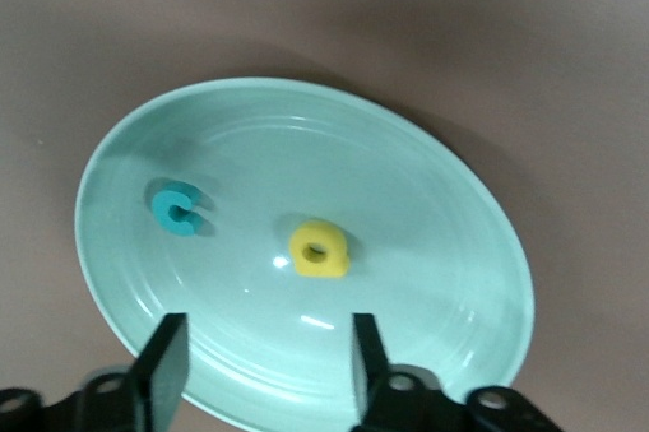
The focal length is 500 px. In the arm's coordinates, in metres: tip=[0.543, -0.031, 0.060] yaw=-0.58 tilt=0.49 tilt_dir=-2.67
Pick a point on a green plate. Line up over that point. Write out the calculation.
Green plate: pixel (279, 154)
Spot straight below the gripper: (308, 232)
Gap right in the image ≈ -0.013 m
Gap up in the image ≈ 0.033 m
Image right, in the arm's axes = (cos(yaw), sin(yaw)) = (cos(-0.58), sin(-0.58)) = (0.836, -0.548)
Image up, in the arm's axes = (-sin(yaw), cos(yaw)) = (0.548, 0.836)
Move = gap right · image right + gap up · image up = -0.013 · (0.836, -0.548) + 0.033 · (0.548, 0.836) = (0.007, 0.035) m
Target = tip + move = (0.543, -0.031) + (0.007, 0.035) = (0.550, 0.004) m
Length of the move = √(0.007² + 0.035²) = 0.036 m
Already lined up (within 0.02 m)? 0.036 ≥ 0.02, so no
